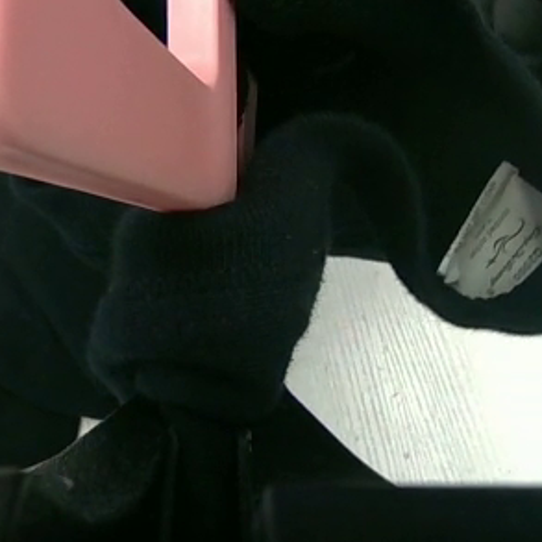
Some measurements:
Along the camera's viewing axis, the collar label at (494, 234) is 13.3 cm out.
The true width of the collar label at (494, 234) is 1.6 cm.
